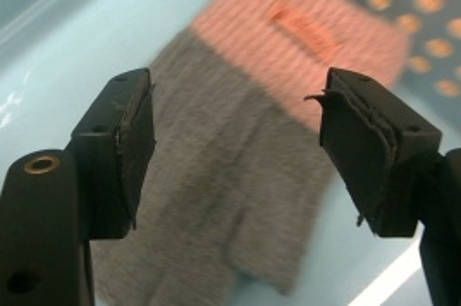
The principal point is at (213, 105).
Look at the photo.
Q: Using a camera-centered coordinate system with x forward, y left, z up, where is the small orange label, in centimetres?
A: [15.0, -3.1, 3.5]
